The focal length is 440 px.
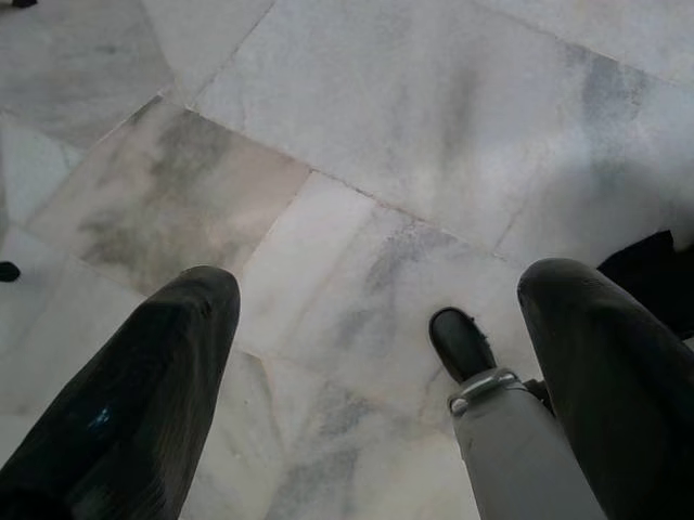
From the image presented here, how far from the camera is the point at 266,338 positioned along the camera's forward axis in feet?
2.262

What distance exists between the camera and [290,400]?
0.686 metres

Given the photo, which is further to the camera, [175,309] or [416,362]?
[416,362]

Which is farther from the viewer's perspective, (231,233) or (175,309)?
(231,233)

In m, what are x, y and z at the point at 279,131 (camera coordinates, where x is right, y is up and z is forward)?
(-0.111, 0.201, 0.689)

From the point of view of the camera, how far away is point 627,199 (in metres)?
0.624

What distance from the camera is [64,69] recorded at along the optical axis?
75.0 centimetres

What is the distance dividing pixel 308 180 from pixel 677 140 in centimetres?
53.1

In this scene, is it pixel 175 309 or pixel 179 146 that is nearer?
pixel 175 309

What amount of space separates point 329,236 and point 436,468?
38.1 cm

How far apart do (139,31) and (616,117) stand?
75.8 centimetres

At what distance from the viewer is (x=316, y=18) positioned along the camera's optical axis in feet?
2.243

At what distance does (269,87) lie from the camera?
0.693m

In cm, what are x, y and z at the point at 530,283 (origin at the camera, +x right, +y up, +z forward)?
(4.0, -0.5, 9.7)

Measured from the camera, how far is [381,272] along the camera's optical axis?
2.171ft

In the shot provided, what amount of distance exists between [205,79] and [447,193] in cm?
42.7

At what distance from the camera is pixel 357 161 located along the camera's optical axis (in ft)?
2.200

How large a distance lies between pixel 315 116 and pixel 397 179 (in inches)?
6.38

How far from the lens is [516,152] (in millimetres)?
642

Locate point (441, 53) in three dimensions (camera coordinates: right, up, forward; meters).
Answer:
(0.137, 0.309, 0.658)

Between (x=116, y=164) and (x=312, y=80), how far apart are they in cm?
35.5
